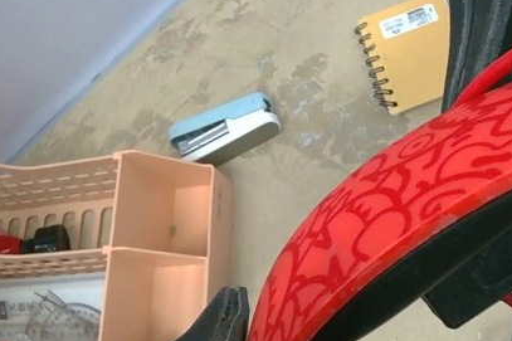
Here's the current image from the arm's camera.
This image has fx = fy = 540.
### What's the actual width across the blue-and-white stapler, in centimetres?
4.8 cm

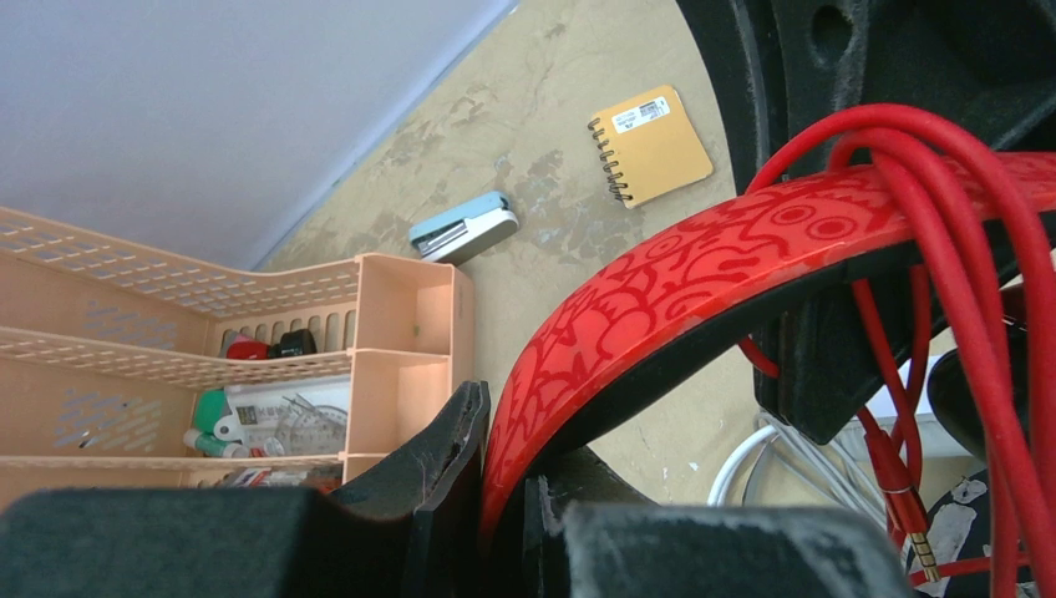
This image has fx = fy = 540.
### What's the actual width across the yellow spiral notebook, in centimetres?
8.3 cm

